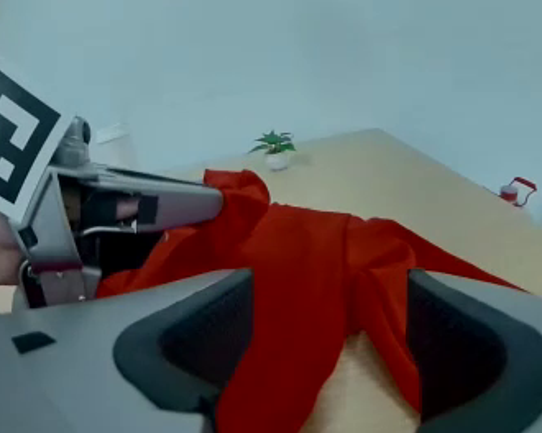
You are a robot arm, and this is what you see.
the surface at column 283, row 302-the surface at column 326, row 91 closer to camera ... the surface at column 283, row 302
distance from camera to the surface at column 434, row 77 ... 23.8 inches
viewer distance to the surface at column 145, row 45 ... 31.5 inches
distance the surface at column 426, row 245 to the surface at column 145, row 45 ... 43.7 inches
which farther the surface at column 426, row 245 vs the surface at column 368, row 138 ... the surface at column 368, row 138
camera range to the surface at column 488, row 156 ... 26.8 inches
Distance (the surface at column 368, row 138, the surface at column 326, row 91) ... 9.0 inches
